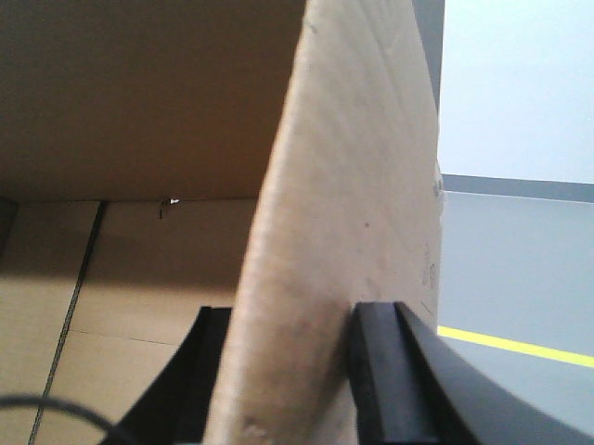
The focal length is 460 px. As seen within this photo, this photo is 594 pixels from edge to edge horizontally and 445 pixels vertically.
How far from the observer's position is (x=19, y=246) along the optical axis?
0.464 meters

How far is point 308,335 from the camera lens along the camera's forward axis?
3.48 inches

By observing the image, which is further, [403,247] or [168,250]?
[168,250]

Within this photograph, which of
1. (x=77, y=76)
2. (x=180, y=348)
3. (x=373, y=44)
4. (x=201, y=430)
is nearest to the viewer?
(x=201, y=430)

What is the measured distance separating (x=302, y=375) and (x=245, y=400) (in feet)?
0.053

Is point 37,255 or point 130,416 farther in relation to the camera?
point 37,255

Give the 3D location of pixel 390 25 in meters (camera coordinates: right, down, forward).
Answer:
(0.027, -0.053, 0.135)

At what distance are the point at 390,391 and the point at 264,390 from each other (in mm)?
22

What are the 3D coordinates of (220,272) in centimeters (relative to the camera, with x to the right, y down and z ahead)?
(-6.5, 5.5, 38.4)

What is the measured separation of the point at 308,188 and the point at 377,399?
39 mm

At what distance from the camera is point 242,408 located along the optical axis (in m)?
0.072

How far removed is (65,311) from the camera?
416mm

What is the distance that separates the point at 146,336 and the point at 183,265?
6.3 cm

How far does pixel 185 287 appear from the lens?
0.382 metres

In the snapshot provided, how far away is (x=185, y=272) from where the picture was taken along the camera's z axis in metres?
0.391

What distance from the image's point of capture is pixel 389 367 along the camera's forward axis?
0.087 metres

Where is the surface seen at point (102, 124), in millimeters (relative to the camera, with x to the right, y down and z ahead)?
(-121, -51, 288)

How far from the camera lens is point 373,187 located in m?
0.126

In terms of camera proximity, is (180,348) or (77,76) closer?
(180,348)

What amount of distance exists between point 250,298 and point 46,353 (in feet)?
1.329

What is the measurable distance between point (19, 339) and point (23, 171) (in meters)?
0.157

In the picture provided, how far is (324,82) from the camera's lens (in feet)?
0.319

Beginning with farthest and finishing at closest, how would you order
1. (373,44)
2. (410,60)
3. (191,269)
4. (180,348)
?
(191,269)
(410,60)
(373,44)
(180,348)
